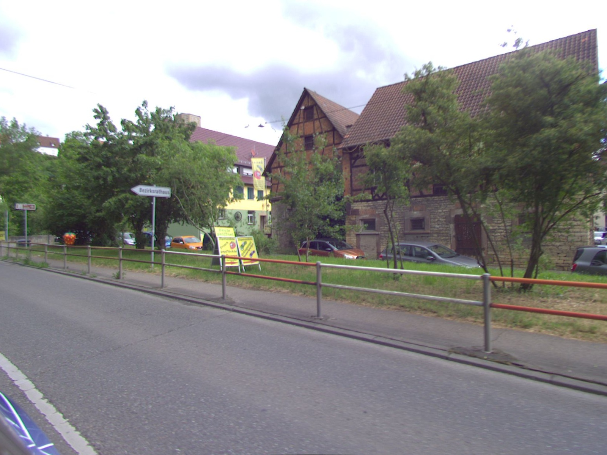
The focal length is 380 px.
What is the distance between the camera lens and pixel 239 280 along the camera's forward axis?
9.52 meters

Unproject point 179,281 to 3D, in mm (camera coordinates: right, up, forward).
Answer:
(-3357, -1420, 10391)

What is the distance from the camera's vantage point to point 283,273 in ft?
35.3

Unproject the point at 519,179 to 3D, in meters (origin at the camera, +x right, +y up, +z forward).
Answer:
(3.50, 0.75, 6.04)

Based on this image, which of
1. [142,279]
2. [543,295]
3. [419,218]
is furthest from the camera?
[419,218]

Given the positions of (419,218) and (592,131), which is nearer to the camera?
(592,131)

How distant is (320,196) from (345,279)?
325 cm

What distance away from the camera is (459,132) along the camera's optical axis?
24.1 ft

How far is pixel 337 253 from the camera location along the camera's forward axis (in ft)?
57.3

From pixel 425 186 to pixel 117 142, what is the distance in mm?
14976

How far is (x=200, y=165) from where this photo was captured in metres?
13.9

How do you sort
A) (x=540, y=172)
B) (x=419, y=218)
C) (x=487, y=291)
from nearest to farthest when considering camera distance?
(x=540, y=172) → (x=487, y=291) → (x=419, y=218)

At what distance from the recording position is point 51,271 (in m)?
14.3

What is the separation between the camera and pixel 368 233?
21.9 meters

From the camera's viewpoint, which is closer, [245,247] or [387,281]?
[387,281]

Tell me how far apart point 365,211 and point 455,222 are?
5252 millimetres

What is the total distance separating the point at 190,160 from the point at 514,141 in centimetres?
1037

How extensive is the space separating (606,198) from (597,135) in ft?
6.10

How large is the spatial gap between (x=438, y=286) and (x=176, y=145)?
11.2 m

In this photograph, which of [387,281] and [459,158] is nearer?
[459,158]

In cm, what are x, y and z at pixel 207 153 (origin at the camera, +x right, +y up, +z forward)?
(-404, 304, 1612)

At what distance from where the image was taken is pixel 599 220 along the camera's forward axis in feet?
21.1

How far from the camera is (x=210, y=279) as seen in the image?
10055 millimetres
